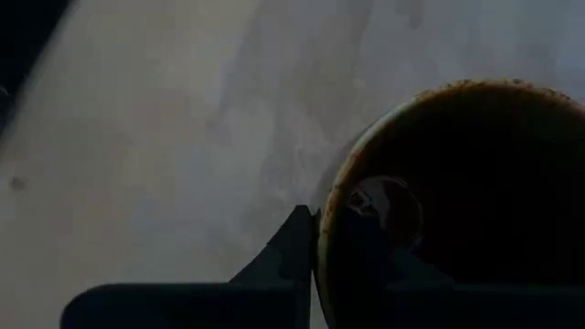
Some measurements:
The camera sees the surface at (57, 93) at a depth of 0.18 m.
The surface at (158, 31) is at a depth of 0.20 m.
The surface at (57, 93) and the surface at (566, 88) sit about 0.39 m from each other.
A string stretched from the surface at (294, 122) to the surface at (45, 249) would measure 0.17 m.
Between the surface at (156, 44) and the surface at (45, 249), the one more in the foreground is the surface at (45, 249).
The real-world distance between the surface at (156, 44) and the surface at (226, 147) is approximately 0.09 m.
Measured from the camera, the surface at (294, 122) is 0.21 m away.
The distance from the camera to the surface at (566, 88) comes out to 0.25 m.
